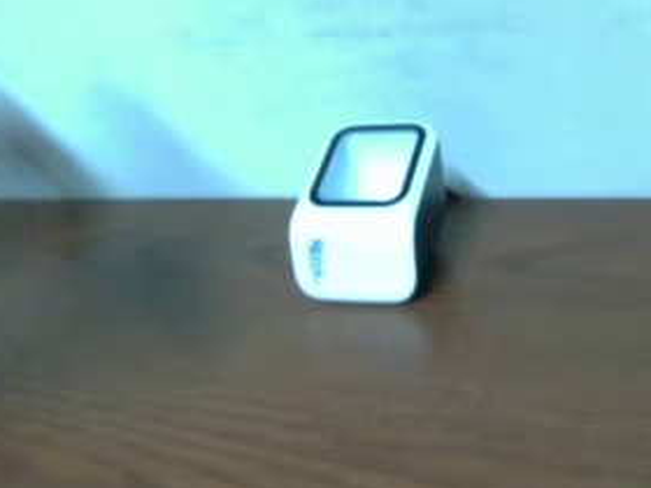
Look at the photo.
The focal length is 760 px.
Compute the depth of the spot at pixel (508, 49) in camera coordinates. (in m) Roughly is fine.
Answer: About 0.56 m.
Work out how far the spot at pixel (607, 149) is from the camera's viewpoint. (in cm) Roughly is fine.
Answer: About 57 cm.
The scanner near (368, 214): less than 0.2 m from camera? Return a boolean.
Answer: False
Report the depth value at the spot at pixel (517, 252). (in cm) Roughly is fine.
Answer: About 54 cm.
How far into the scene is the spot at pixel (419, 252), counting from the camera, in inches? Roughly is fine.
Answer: About 19 in.
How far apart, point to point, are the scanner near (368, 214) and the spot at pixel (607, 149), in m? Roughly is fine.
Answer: About 0.21 m.
